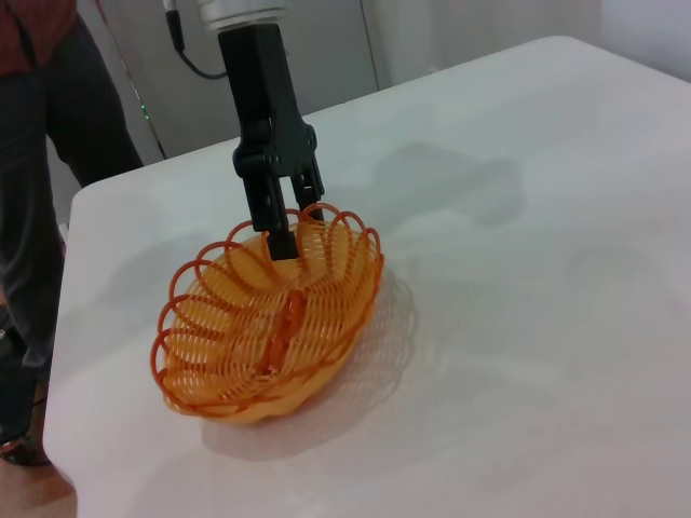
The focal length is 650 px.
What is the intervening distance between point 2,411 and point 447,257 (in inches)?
55.00

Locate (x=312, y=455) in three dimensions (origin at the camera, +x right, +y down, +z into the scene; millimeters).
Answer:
(-22, 108, 364)

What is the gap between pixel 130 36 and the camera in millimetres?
1839

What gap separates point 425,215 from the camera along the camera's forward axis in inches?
21.36

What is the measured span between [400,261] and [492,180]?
0.433 ft

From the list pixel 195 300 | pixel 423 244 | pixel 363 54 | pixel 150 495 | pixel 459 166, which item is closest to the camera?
pixel 150 495

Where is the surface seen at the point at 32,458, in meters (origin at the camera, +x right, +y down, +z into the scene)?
(-0.733, 0.453, 1.514)

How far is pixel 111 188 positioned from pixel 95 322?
0.233 m

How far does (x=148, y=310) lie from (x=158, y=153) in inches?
64.53

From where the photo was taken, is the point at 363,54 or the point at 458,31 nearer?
the point at 458,31

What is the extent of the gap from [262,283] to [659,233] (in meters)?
0.284

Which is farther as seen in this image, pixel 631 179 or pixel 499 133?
pixel 499 133

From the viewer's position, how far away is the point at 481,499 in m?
0.325

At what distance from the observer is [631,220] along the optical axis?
0.487 m

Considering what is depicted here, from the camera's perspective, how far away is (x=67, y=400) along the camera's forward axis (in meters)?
0.438

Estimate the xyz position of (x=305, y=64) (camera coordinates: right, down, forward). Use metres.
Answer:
(-0.147, -0.605, 2.015)

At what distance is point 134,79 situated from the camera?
6.269ft

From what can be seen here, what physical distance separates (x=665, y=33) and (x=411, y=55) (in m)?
1.001

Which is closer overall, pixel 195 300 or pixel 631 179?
pixel 195 300

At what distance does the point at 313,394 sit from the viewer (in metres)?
0.402

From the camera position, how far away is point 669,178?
1.713 ft

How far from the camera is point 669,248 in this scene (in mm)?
453

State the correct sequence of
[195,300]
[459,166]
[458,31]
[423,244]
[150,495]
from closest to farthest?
[150,495], [195,300], [423,244], [459,166], [458,31]
